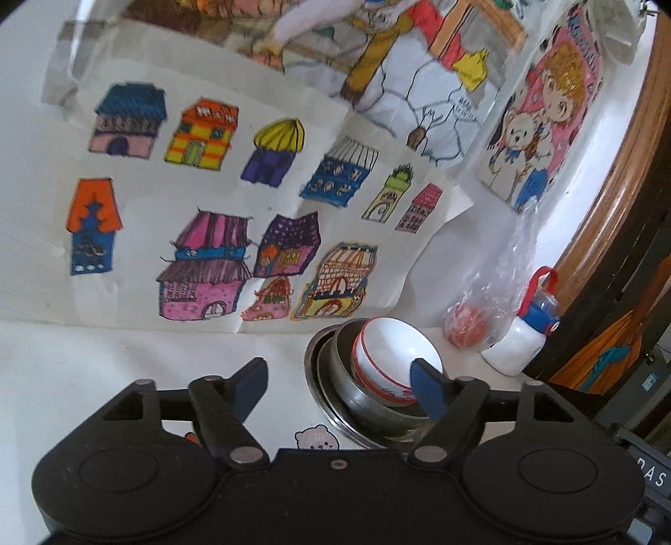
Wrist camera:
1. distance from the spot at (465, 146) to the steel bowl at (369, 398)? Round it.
It comes to 0.27m.
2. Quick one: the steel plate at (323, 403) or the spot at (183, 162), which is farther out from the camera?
I think the steel plate at (323, 403).
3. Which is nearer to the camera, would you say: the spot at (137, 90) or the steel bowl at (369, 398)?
The spot at (137, 90), I think.
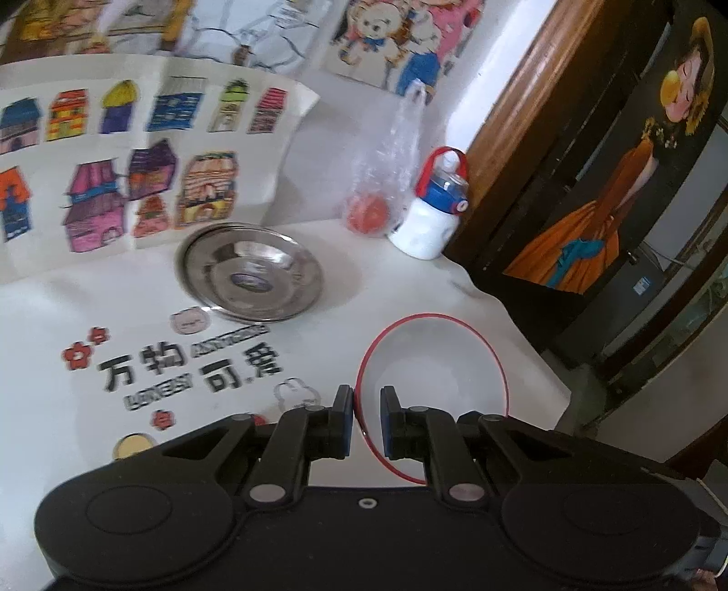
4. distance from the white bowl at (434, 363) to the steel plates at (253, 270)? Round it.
It comes to 0.28m.
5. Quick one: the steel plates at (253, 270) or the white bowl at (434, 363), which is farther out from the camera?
I think the steel plates.
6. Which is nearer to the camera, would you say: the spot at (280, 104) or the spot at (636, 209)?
The spot at (280, 104), I think.
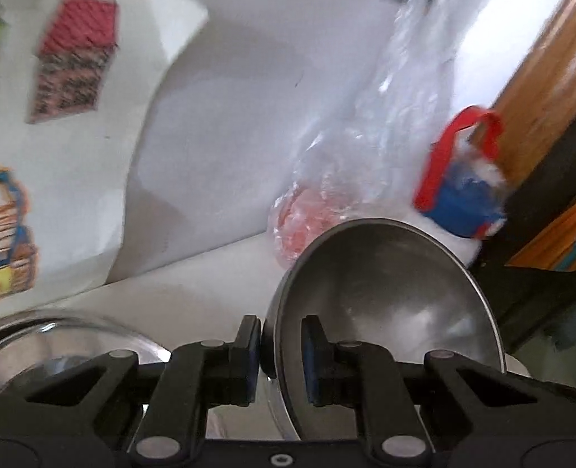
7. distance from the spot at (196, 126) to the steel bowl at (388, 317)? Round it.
It comes to 0.16m.
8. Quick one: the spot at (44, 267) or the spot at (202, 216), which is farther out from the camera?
I think the spot at (202, 216).
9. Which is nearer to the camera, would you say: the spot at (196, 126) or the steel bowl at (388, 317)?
The steel bowl at (388, 317), I think.
